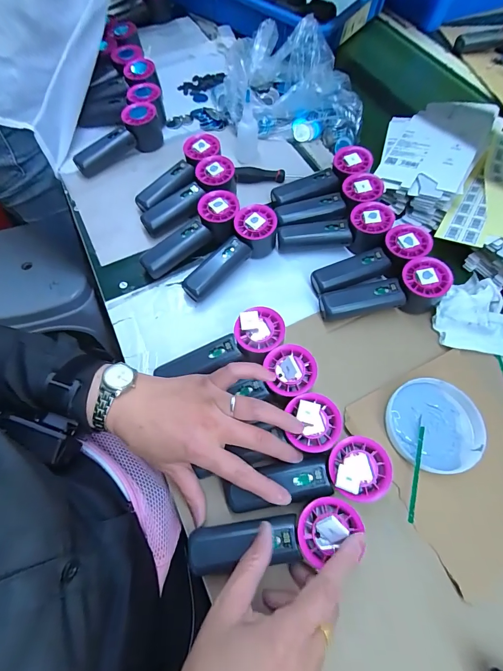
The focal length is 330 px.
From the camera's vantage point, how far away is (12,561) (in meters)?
0.177

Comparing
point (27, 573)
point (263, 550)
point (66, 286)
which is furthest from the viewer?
point (66, 286)

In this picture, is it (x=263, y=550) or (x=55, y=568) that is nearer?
(x=55, y=568)

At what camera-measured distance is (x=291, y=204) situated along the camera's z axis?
1.635ft

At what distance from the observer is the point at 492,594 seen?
1.016ft

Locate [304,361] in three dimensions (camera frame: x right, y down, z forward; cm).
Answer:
(5.8, 2.8, 36.1)

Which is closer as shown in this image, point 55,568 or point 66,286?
point 55,568

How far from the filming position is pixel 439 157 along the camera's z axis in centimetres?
51.8

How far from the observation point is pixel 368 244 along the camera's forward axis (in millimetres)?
458

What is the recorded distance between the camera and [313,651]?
0.226 meters

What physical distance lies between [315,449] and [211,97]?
682mm

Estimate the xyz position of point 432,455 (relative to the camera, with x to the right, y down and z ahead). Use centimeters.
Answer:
(19.6, 13.0, 36.1)

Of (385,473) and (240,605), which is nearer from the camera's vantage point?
(240,605)

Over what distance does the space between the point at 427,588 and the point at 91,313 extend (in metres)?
0.795

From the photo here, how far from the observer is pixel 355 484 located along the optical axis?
0.991ft

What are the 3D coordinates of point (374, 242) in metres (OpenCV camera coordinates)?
(0.166, -0.126, 0.452)

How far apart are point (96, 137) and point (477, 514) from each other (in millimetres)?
764

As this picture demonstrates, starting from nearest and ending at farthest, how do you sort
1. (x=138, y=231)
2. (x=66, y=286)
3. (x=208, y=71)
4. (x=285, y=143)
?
(x=138, y=231) < (x=285, y=143) < (x=208, y=71) < (x=66, y=286)

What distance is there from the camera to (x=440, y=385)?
0.388 m

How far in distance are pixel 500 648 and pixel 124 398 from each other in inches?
15.71

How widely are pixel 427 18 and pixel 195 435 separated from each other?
1.086 meters

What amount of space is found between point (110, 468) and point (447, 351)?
422 millimetres

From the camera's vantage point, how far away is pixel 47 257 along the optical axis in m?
0.812
